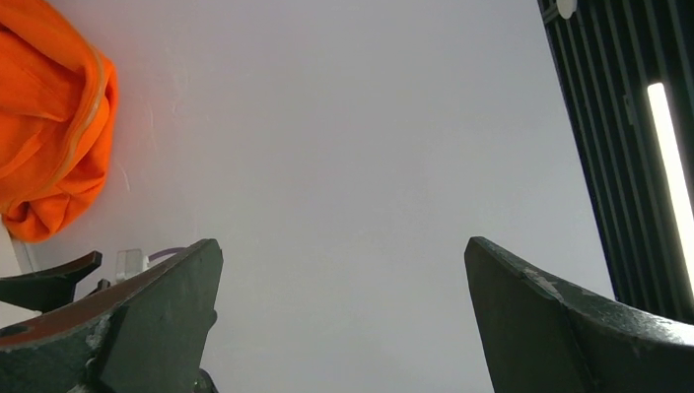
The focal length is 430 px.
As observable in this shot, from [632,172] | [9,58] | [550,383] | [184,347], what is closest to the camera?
[550,383]

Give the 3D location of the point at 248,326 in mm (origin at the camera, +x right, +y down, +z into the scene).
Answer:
(-178, 236, 772)

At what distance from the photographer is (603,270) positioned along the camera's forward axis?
738mm

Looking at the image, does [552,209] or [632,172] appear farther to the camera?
[632,172]

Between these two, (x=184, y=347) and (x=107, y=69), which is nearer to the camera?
(x=184, y=347)

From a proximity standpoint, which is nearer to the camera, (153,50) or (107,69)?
(107,69)

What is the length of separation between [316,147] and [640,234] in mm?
2577

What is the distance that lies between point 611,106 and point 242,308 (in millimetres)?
2550

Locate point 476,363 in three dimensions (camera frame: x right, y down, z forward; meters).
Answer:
(0.232, 0.300, 0.761)

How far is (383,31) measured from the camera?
0.719 metres

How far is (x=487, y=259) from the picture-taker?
0.125 m

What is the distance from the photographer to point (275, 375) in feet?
2.553

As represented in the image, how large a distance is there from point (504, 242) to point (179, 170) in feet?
1.915

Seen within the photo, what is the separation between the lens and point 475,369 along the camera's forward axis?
2.500 ft

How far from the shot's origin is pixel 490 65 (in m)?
0.716

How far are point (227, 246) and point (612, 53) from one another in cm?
251.8

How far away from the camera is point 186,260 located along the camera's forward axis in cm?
11.9

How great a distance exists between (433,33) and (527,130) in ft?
0.754

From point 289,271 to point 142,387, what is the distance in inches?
26.66

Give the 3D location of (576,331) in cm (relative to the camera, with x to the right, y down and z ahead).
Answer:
(4.2, 2.5, 7.8)

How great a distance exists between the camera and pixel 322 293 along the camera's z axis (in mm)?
761

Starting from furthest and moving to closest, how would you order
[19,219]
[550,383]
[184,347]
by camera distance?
[19,219], [184,347], [550,383]

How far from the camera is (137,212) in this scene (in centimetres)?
76.4
